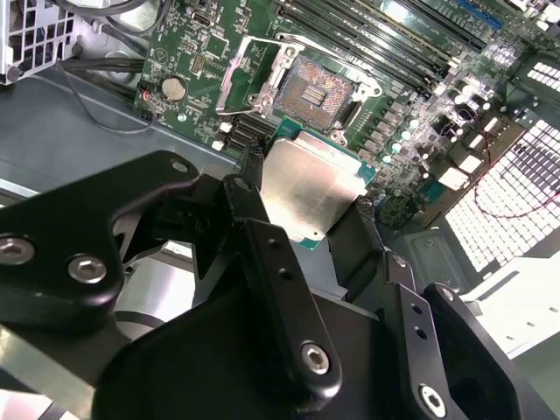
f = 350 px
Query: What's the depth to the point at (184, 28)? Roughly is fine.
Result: 28 centimetres
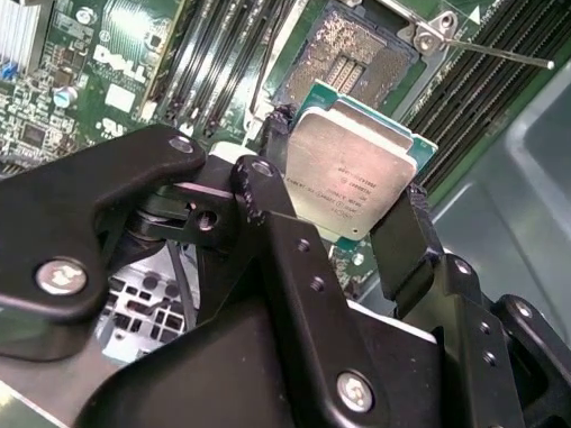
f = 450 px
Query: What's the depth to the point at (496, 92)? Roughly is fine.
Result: 22 centimetres
